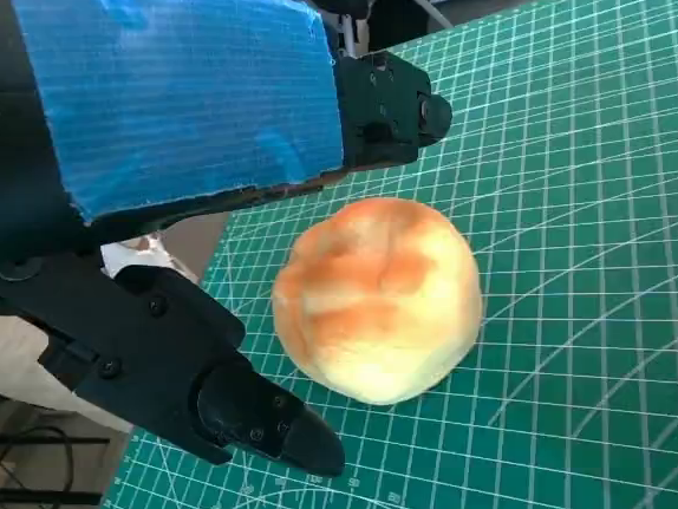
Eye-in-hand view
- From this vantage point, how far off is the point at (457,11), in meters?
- 1.343 meters
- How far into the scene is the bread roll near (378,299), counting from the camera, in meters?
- 0.144 meters
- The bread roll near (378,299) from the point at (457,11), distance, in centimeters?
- 143.5 centimeters
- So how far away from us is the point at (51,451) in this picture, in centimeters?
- 112.2 centimeters
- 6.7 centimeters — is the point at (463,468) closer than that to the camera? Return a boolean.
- false
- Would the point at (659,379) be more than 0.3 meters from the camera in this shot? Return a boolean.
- false
